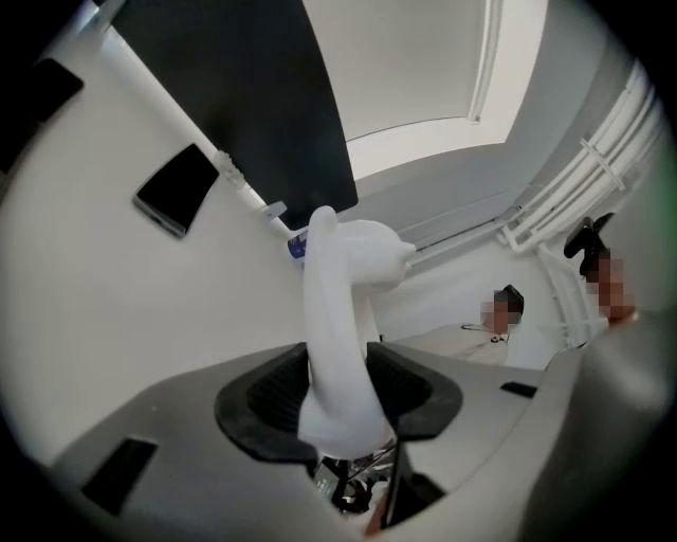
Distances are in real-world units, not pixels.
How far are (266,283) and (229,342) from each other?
148 millimetres

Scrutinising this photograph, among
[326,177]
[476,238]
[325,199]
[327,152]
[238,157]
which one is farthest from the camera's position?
[476,238]

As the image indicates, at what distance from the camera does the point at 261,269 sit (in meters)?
0.300

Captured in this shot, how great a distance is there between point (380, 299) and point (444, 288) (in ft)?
2.714

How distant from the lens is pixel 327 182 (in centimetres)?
37.2

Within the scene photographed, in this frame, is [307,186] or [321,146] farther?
[307,186]

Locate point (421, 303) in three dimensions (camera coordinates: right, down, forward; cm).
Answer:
(100.2, 40.9, 176.2)

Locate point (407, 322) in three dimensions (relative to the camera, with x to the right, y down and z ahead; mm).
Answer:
(816, 622, 1725)

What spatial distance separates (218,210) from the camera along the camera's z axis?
0.219 meters

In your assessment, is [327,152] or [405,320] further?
[405,320]

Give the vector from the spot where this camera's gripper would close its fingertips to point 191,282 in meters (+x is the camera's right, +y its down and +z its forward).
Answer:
(-0.175, -0.039, 0.035)

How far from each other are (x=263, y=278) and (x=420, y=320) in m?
1.883

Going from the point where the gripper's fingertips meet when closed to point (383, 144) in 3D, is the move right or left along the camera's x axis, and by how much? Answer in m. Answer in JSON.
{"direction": "right", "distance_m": 0.168}

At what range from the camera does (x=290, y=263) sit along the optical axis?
17.99 inches

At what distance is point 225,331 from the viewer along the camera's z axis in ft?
0.547

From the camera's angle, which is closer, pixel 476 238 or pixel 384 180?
pixel 384 180

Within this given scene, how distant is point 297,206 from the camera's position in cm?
41.5

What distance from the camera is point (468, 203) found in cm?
90.1

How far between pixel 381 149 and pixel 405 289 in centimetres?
166.0

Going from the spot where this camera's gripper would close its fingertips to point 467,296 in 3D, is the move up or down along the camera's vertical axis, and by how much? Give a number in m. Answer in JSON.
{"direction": "down", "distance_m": 0.290}

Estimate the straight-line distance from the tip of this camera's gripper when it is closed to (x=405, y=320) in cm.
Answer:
188.9

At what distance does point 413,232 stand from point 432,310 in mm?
1156

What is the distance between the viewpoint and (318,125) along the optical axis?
0.242 m

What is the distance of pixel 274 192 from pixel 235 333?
12.71 inches

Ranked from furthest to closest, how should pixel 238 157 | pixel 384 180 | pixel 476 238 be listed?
pixel 476 238, pixel 384 180, pixel 238 157

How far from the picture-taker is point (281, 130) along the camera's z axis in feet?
0.760

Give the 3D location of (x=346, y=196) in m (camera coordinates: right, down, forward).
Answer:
(0.024, -0.210, 0.434)
